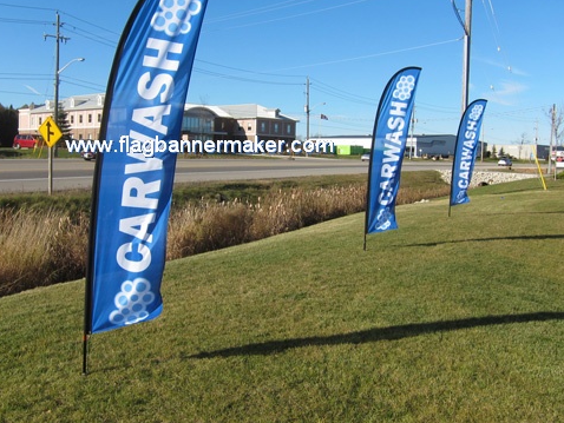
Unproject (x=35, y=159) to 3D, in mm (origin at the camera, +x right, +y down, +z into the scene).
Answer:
(-18542, -3914, 40624)

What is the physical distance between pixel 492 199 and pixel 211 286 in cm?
1498

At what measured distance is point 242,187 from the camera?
2272cm

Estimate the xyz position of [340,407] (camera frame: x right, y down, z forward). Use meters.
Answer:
(0.40, 1.36, 3.88)

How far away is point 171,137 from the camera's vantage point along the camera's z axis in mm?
4172

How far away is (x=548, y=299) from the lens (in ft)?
21.5

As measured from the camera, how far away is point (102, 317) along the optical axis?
428cm

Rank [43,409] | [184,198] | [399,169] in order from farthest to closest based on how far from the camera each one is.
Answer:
1. [184,198]
2. [399,169]
3. [43,409]

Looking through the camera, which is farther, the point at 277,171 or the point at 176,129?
the point at 277,171

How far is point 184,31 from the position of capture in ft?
13.5

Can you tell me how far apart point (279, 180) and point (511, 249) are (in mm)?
17773

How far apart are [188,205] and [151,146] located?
469 inches

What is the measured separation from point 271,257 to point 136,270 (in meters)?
4.87

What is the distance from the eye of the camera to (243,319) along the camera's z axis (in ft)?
18.8

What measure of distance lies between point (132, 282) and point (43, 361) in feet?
3.72

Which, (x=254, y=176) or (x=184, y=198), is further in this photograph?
(x=254, y=176)

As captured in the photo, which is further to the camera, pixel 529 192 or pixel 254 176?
pixel 254 176

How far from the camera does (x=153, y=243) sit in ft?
14.2

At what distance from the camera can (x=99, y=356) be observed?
15.5 feet

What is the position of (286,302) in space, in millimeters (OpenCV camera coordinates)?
(45, 1040, 6336)

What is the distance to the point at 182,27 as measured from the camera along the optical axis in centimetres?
411

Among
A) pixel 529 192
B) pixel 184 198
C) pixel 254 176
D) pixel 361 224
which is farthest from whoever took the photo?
pixel 254 176

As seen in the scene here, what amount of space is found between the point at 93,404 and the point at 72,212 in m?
11.8
